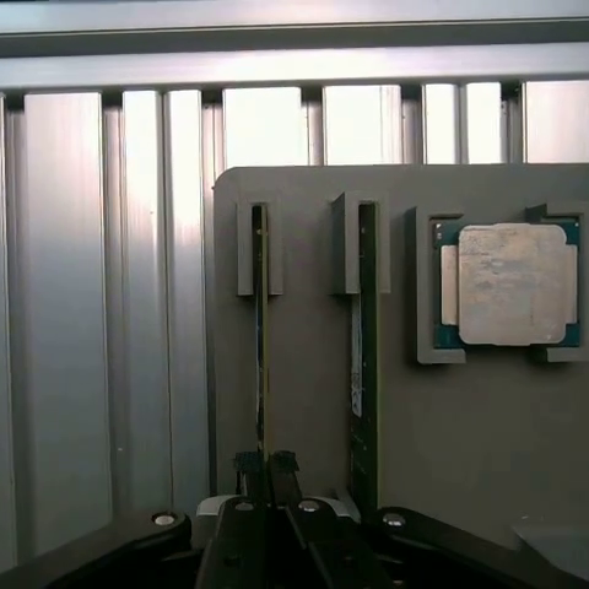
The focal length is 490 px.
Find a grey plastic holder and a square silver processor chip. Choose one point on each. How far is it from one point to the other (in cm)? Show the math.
Grey plastic holder: pixel (346, 205), depth ≈ 16.5 cm
Square silver processor chip: pixel (518, 266), depth ≈ 17.0 cm
Gap across the image ≈ 6.6 cm
Depth gap = 17.0 − 16.5 = 0.5 cm
Total distance = √(gap across the image² + depth gap²) = √(6.6² + 0.5²) = 6.6 cm
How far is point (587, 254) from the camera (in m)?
0.172
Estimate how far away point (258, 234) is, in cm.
16.6
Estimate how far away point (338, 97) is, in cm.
19.1
